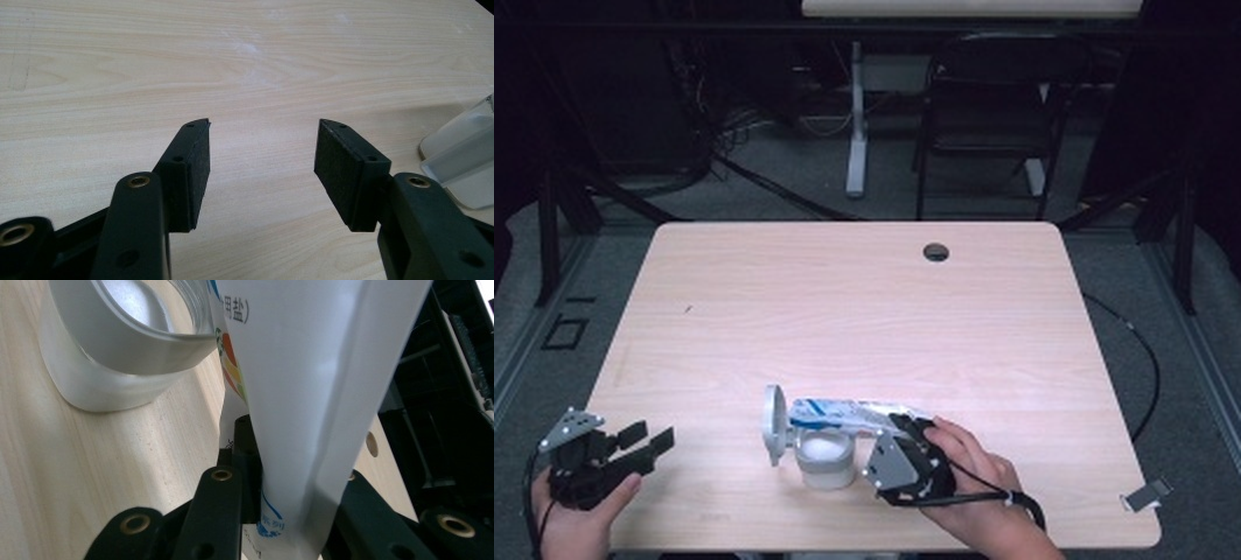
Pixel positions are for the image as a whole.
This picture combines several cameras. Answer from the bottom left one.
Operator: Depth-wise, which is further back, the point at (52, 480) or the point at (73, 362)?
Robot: point at (52, 480)
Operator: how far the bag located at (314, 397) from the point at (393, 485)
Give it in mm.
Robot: 512
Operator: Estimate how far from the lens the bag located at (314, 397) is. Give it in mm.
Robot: 54
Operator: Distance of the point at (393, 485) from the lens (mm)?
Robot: 474
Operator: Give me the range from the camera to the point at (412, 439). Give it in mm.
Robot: 1355
